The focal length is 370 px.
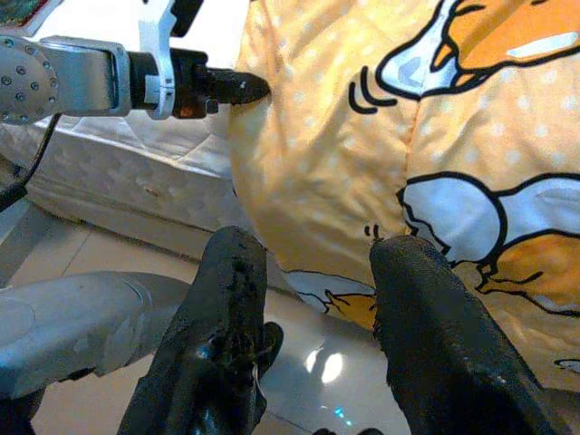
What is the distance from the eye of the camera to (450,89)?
12.08 inches

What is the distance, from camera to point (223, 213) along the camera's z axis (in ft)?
1.996

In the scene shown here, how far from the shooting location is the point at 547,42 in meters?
0.296

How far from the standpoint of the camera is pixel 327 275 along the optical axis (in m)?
0.486

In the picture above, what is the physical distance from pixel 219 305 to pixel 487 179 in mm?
297

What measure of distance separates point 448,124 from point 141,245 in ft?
3.220

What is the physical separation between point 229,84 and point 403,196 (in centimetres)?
19.1

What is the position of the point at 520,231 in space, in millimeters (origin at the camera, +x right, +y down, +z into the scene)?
(195, 13, 311)

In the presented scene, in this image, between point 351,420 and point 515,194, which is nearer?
point 515,194

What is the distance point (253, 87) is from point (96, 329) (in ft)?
0.879

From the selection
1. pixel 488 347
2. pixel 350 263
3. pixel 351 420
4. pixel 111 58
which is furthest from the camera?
pixel 351 420

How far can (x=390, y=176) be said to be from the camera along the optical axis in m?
0.340

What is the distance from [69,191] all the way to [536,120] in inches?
36.77

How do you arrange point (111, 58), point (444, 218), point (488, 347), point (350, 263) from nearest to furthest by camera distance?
point (488, 347) → point (111, 58) → point (444, 218) → point (350, 263)

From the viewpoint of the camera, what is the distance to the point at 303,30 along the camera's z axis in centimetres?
34.9

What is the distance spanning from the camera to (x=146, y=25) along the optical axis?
0.290 meters

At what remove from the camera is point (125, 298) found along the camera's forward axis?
379 mm

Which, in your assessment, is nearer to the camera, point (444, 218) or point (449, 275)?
point (449, 275)

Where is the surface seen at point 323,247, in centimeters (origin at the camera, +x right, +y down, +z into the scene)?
(3.9, 3.7, 42.2)

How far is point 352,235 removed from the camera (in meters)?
0.393

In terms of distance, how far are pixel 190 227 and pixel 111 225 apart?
0.382 m

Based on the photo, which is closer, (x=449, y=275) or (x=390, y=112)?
(x=449, y=275)

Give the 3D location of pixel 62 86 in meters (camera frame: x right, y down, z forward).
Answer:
(-0.162, -0.092, 0.261)
